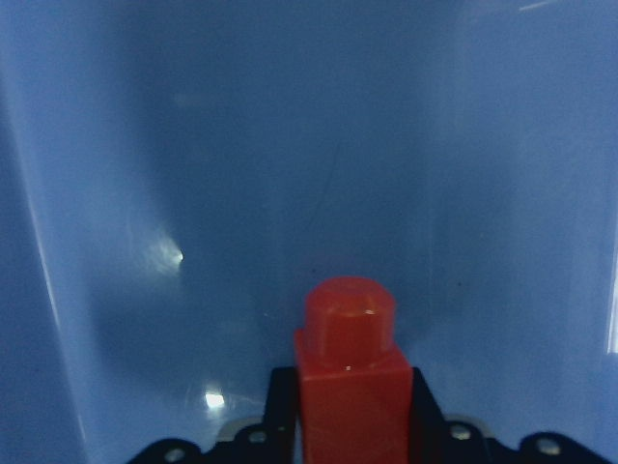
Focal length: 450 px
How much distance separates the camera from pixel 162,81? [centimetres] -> 12.5 cm
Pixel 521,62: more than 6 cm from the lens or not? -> Yep
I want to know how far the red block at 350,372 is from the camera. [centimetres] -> 12.7 cm
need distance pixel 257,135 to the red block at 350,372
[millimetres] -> 74 mm
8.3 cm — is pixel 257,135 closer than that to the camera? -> Nope
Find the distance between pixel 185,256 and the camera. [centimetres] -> 13.8 cm
